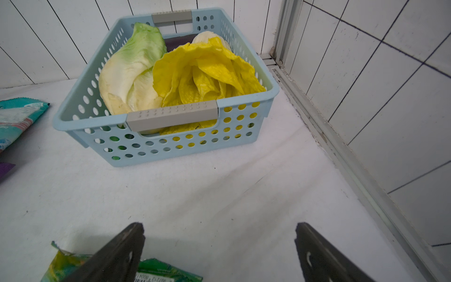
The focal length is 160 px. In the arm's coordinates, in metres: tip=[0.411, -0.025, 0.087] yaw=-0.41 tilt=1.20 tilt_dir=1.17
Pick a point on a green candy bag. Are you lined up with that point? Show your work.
Green candy bag: pixel (170, 271)
Going straight down, the gripper lands at: (221, 253)
Gap right in the image ≈ -0.043 m
Gap up in the image ≈ -0.013 m
Image right, in the arm's axes = (cos(yaw), sin(yaw)) = (cos(-0.41), sin(-0.41)) = (0.917, -0.399)
Image up, in the arm's axes = (-sin(yaw), cos(yaw)) = (0.399, 0.917)
Move = gap right × image right + gap up × image up = -0.043 × (0.917, -0.399) + (-0.013) × (0.399, 0.917) = (-0.045, 0.005) m
Target = tip + move = (0.411, -0.025) + (-0.045, 0.005) = (0.366, -0.020) m
Length of the move = √((-0.045)² + 0.005²) = 0.045 m
Lined up (within 0.02 m)? 0.045 ≥ 0.02, so no
